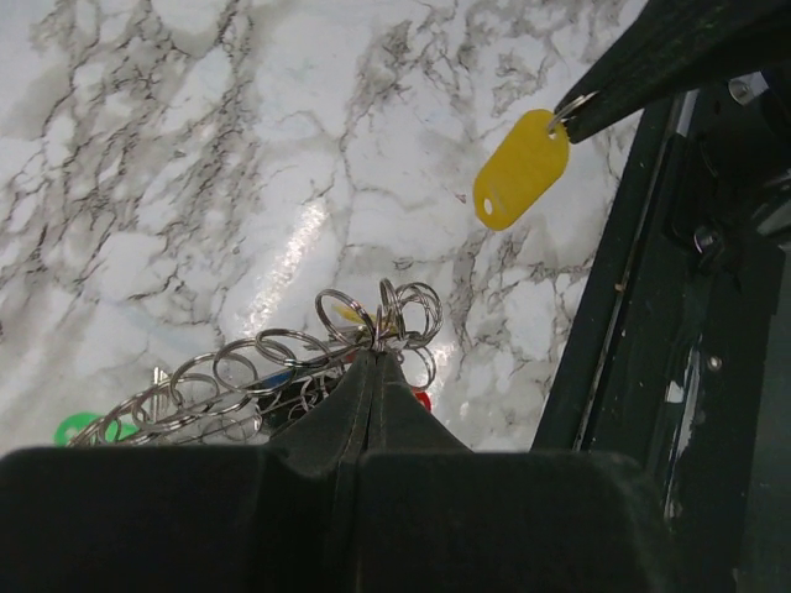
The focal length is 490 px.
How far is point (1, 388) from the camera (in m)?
0.231
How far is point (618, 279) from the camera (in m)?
0.361
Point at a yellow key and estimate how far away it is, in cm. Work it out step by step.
Location: (532, 159)
Opposite edges: (498, 148), (543, 193)
Span in pixels = √((543 − 498)² + (193 − 148)²) = 64 px
Actual span ≈ 2.0 cm
Distance = focal length × actual span / span in pixels = 490 × 2.0 / 64 = 15.3 cm
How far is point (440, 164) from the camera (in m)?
0.341
